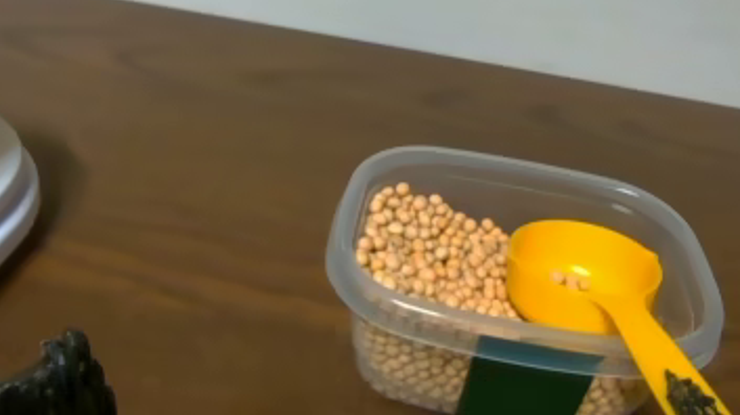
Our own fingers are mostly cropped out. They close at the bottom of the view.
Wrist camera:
what is distance of the plastic tub at (374, 223) to the camera
Use cm. Number only.

29.9

Give me the side offset to the dark green label at (523, 395), measured from the fingertips. Use cm.

right 3.6

how far is the plastic tub at (374, 223) off the gripper centerline, left or right (cm)?

left 2.6

How far must the jaws travel forward to reach the level of the dark green label at (523, 395) (cm)? Number only.

13.1

